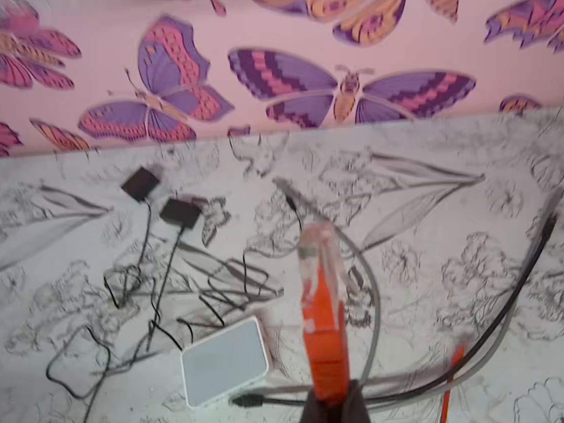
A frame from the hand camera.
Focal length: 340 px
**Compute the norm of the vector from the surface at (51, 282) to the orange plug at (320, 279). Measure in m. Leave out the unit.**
0.633

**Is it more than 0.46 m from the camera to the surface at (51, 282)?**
Yes.

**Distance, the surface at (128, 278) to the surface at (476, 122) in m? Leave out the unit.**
0.596

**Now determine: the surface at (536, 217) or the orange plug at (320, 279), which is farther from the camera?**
surface at (536, 217)

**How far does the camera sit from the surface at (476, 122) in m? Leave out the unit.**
0.520

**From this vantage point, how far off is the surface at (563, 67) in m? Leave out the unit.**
0.451

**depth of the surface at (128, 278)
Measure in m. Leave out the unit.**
0.554

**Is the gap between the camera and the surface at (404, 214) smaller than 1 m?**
Yes.

